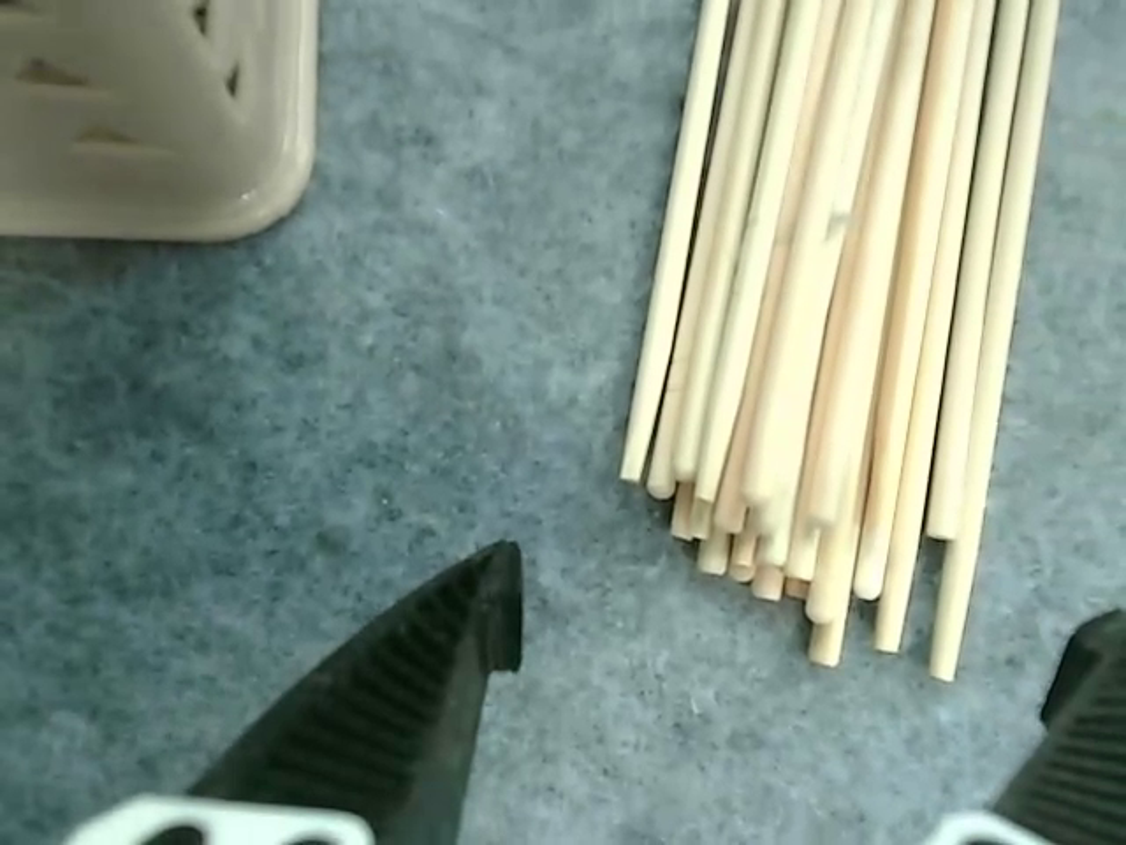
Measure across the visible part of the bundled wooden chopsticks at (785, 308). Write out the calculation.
Real span ≈ 7.3 cm
Edges: (653, 288), (1011, 344)
Span in pixels = sqrt((1011 - 653)^2 + (344 - 288)^2) = 362 px
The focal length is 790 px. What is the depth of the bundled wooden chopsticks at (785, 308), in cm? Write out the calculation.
Depth = focal length * real span / span in pixels = 790 * 7.3 / 362 = 15.9 cm
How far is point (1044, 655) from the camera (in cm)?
15.7
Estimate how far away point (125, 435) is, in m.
0.141
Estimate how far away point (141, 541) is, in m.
0.139
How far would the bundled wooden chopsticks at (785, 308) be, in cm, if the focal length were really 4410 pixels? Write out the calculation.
Depth = focal length * real span / span in pixels = 4410 * 7.3 / 362 = 88.9 cm
